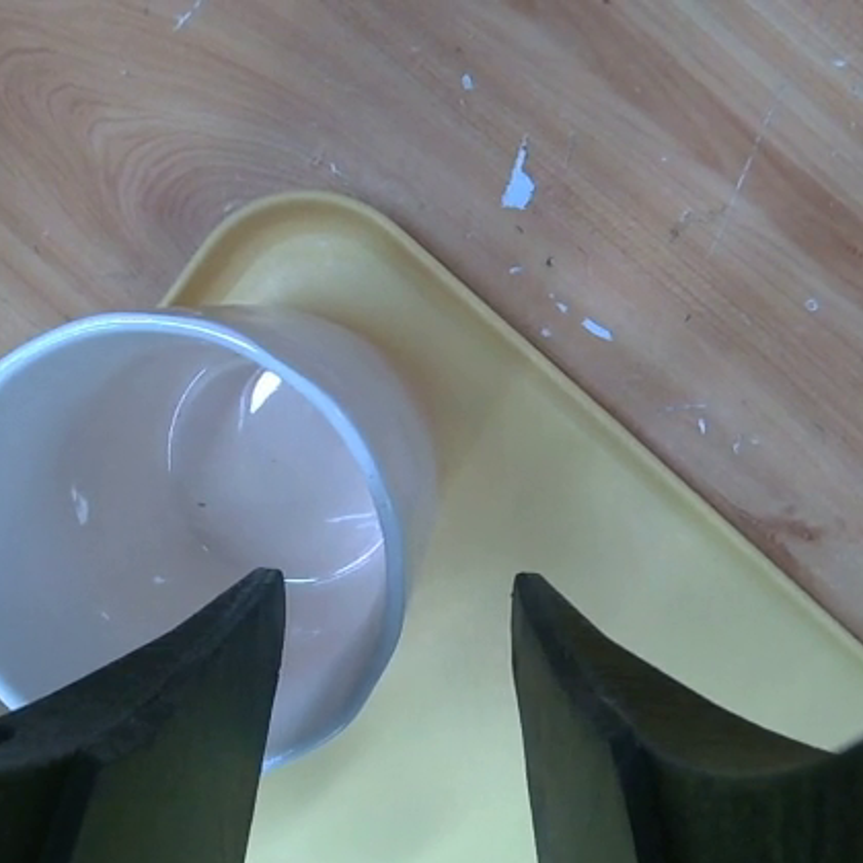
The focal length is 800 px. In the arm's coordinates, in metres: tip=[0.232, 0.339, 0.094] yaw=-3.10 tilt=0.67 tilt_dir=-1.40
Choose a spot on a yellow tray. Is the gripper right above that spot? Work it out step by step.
Yellow tray: pixel (459, 822)
Going straight down, the gripper lands at: (395, 592)
Error right in the picture: about 0.008 m
Error up in the picture: about -0.101 m
Picture right, in the arm's axes = (cos(yaw), sin(yaw)) = (cos(-3.10), sin(-3.10)) = (-0.999, -0.042)
Picture up, in the arm's axes = (-sin(yaw), cos(yaw)) = (0.042, -0.999)
Move = error right * picture right + error up * picture up = 0.008 * (-0.999, -0.042) + (-0.101) * (0.042, -0.999) = (-0.012, 0.101) m
Target = tip + move = (0.232, 0.339) + (-0.012, 0.101) = (0.220, 0.440) m
Distance to move = sqrt((-0.012)^2 + 0.101^2) = 0.102 m
Lined up (within 0.02 m)? 0.102 >= 0.02, so no
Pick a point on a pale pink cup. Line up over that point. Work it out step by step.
Pale pink cup: pixel (171, 514)
Going straight down, the gripper lands at: (395, 592)
Error right in the picture: about -0.071 m
Error up in the picture: about -0.002 m
Picture right, in the arm's axes = (cos(yaw), sin(yaw)) = (cos(-3.10), sin(-3.10)) = (-0.999, -0.042)
Picture up, in the arm's axes = (-sin(yaw), cos(yaw)) = (0.042, -0.999)
Move = error right * picture right + error up * picture up = -0.071 * (-0.999, -0.042) + (-0.002) * (0.042, -0.999) = (0.071, 0.005) m
Target = tip + move = (0.232, 0.339) + (0.071, 0.005) = (0.303, 0.344) m
Distance to move = sqrt(0.071^2 + 0.005^2) = 0.071 m
Lined up already (within 0.02 m)? 0.071 >= 0.02, so no
